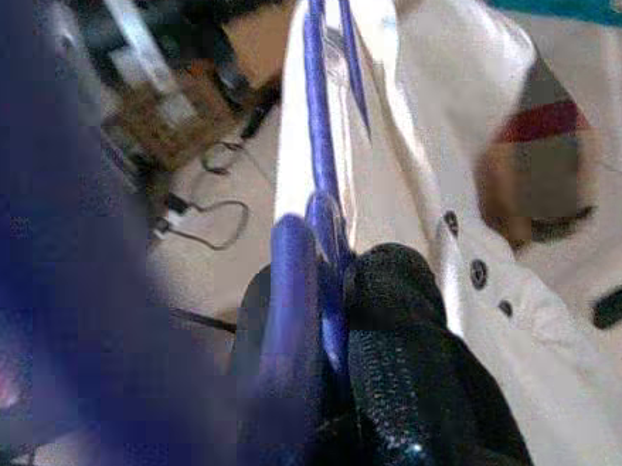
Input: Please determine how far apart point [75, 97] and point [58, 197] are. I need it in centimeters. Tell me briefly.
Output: Just about 1.2cm.
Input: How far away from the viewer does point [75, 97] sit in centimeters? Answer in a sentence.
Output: I'd say 5.6cm.
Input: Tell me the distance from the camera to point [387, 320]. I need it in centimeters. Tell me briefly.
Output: 7.0cm from the camera.
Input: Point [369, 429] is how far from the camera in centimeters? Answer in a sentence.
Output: I'd say 6.6cm.
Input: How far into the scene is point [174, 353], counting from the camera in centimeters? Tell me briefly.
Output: Roughly 6.7cm from the viewpoint.
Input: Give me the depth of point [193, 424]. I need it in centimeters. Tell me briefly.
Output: About 6.5cm from the camera.
